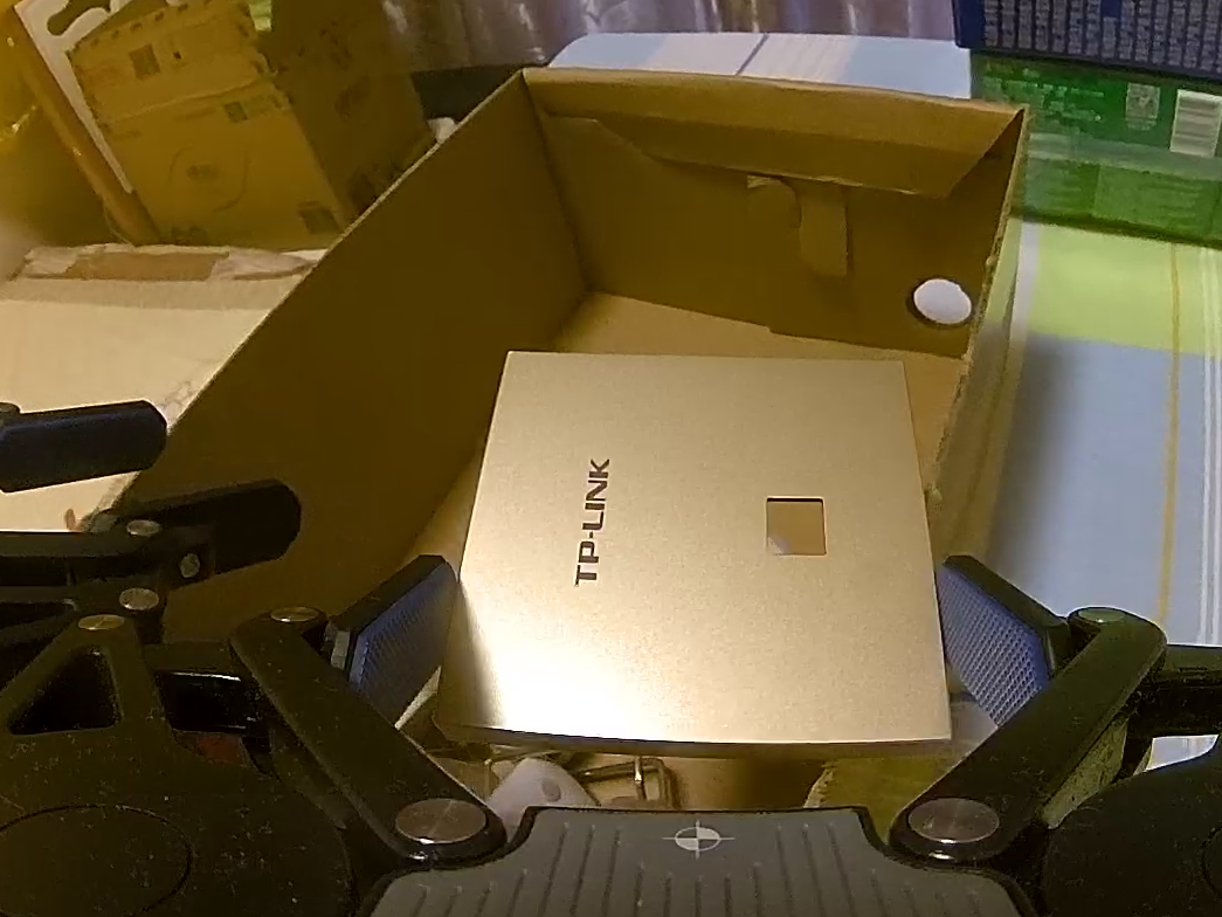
Which way across the photo must the flat silver TP-LINK box at (699, 545) be dragged so that it reaches the open cardboard box at (349, 370)? Answer right or left. left
relative to the open cardboard box at (349, 370), is the flat silver TP-LINK box at (699, 545) down or up in the photo down
Depth check: is the flat silver TP-LINK box at (699, 545) closer to or farther from the camera than the open cardboard box at (349, 370) is? Answer closer or farther. closer
Is the width of the flat silver TP-LINK box at (699, 545) under 4.5 cm? (yes/no) No
